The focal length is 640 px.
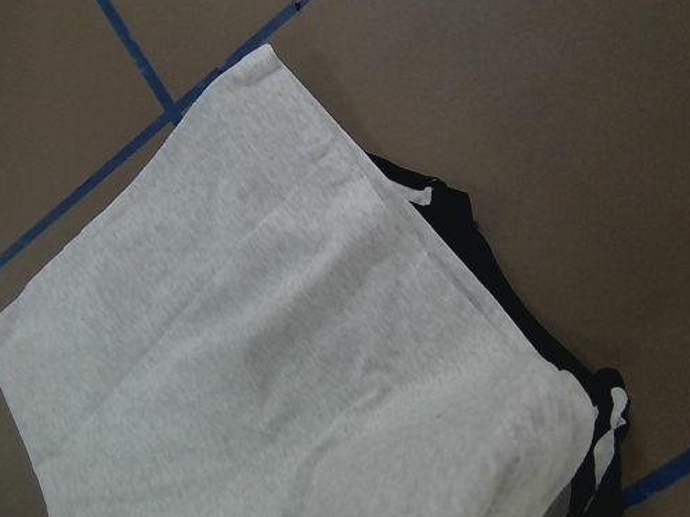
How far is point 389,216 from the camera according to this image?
42.3 cm

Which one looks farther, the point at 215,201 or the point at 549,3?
the point at 215,201

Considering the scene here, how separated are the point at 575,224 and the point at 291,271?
0.188 m

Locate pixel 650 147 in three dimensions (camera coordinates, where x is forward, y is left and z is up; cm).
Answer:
(37.4, -18.1, 6.6)

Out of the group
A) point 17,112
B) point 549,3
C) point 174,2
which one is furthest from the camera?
point 17,112

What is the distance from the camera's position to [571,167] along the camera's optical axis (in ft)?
1.274

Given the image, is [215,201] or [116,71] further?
[116,71]

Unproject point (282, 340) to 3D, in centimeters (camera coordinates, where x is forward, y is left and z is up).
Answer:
(43.4, 4.2, -5.6)

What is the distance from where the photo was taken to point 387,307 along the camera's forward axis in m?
0.413

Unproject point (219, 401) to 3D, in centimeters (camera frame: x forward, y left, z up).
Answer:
(44.2, 8.7, -9.9)

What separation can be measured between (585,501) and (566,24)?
0.289 meters

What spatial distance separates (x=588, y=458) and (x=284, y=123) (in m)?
0.296

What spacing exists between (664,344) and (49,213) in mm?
468

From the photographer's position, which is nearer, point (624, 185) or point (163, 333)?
point (624, 185)

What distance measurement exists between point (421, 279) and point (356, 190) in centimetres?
7.7

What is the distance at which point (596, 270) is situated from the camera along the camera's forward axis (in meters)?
0.372

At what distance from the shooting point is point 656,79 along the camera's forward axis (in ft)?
1.247

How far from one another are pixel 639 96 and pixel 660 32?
42 millimetres

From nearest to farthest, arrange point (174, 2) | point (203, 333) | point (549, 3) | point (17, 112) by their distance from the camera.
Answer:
point (549, 3) < point (203, 333) < point (174, 2) < point (17, 112)

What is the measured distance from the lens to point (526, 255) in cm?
38.9

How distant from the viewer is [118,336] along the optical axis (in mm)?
480

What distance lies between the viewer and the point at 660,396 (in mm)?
348

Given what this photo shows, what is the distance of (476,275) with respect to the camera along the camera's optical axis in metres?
0.396
